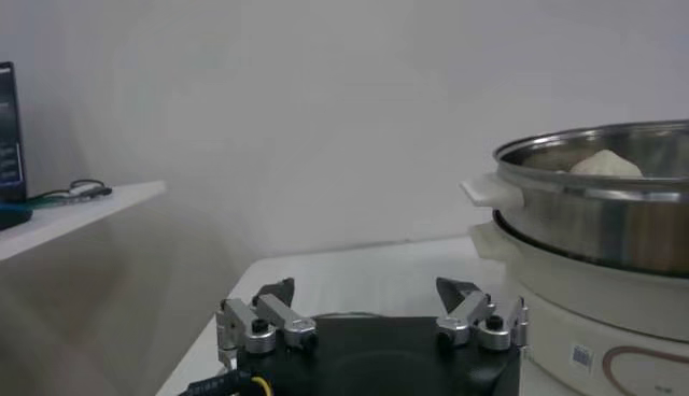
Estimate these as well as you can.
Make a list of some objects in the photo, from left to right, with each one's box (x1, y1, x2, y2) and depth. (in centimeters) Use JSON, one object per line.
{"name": "black monitor", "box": [0, 62, 27, 202], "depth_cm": 64.4}
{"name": "stainless steel steamer pot", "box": [462, 121, 689, 278], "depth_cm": 24.9}
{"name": "white electric cooker", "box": [463, 121, 689, 396], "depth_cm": 27.5}
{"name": "white steamed bun", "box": [570, 150, 643, 178], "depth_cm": 41.0}

